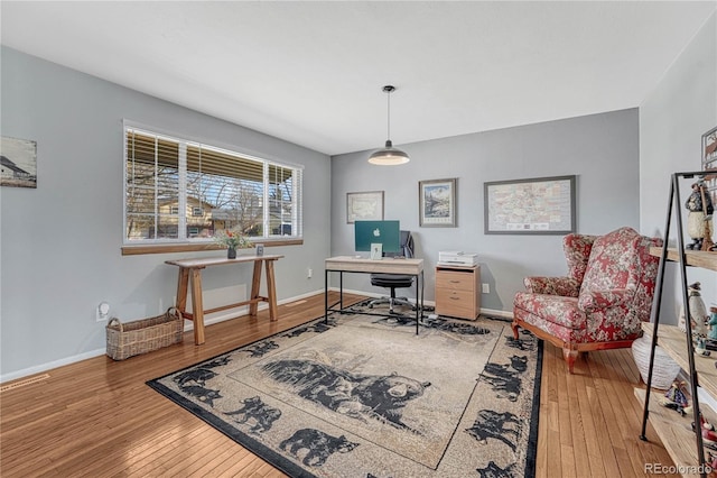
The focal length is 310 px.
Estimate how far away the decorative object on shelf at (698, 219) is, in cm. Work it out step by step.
Opposite edges: (699, 179), (704, 251)
True size ≈ 33.9 cm
Size in pixels = √((704 − 699)² + (251 − 179)²) = 72 px
Distance = focal length × true size / size in pixels = 310 × 33.9 / 72 = 146.0 cm
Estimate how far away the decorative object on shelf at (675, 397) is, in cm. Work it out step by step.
Opposite edges: (679, 381), (679, 413)
True size ≈ 17.8 cm
Size in pixels = 413 − 381 = 32 px
Distance = focal length × true size / size in pixels = 310 × 17.8 / 32 = 172.4 cm
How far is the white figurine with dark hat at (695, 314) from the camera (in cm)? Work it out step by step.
Opposite edges: (698, 281), (695, 347)
True size ≈ 32.1 cm
Size in pixels = √((698 − 695)² + (347 − 281)²) = 66 px
Distance = focal length × true size / size in pixels = 310 × 32.1 / 66 = 150.8 cm
